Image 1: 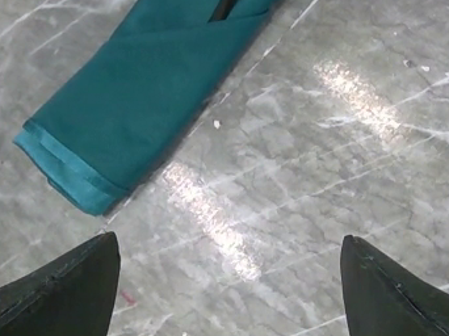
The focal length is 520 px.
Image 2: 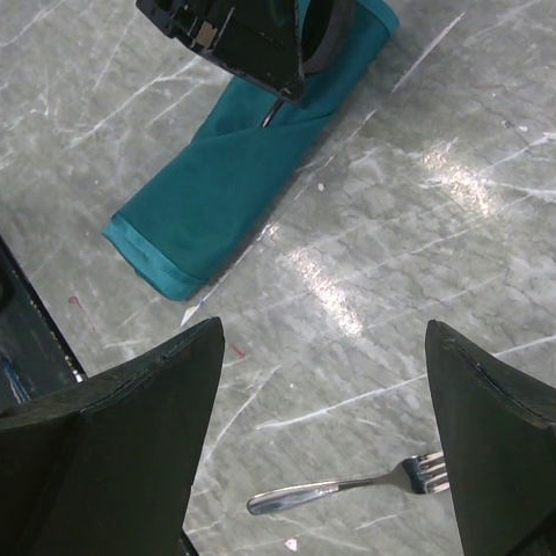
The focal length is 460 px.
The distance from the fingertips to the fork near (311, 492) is 20 centimetres.
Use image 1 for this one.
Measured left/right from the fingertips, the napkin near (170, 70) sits 4 centimetres left.
